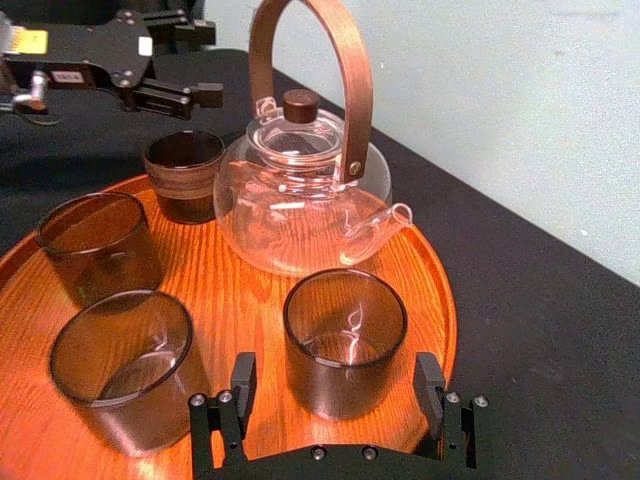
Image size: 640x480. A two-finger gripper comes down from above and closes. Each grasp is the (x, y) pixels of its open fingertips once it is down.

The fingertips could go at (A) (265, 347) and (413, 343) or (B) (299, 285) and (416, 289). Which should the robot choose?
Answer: A

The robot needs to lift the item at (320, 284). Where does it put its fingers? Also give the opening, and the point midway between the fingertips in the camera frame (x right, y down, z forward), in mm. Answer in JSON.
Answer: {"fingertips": [[265, 334], [417, 355]], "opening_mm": 87, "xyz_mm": [10, 56, 224]}

